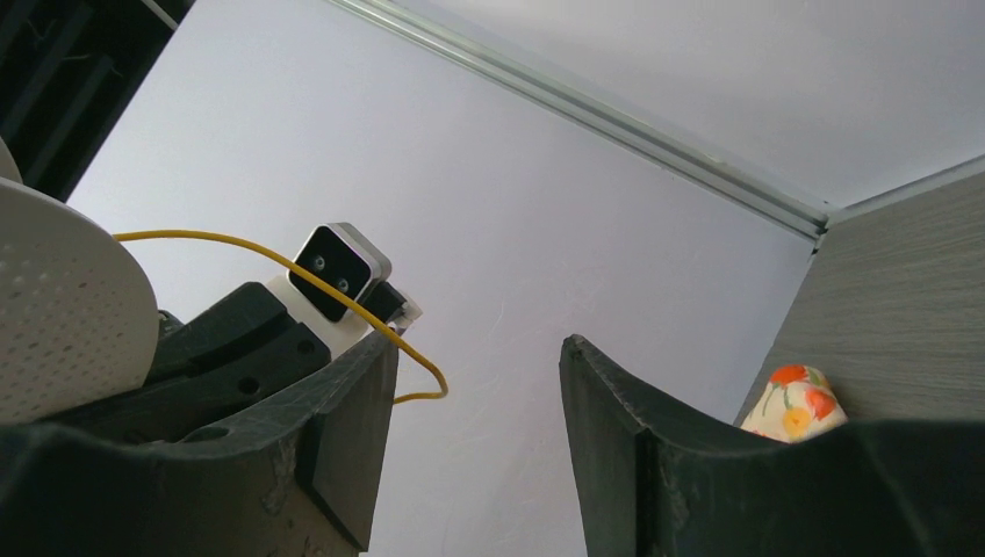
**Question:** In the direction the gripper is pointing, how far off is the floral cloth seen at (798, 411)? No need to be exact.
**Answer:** Close to 4 in.

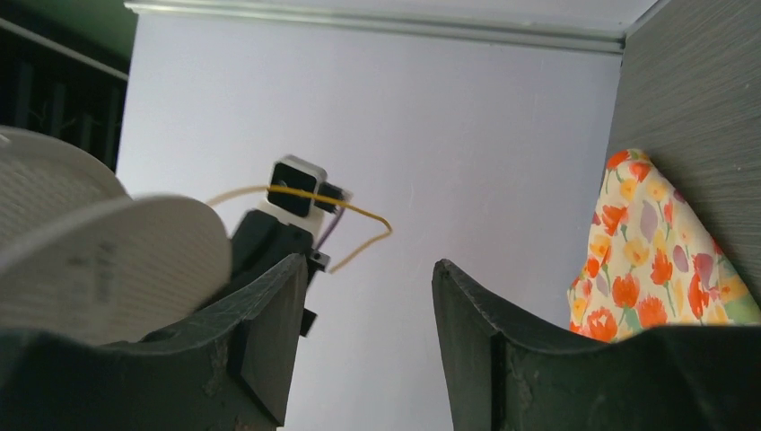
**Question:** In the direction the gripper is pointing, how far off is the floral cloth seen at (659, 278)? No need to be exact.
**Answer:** Close to 5 in.

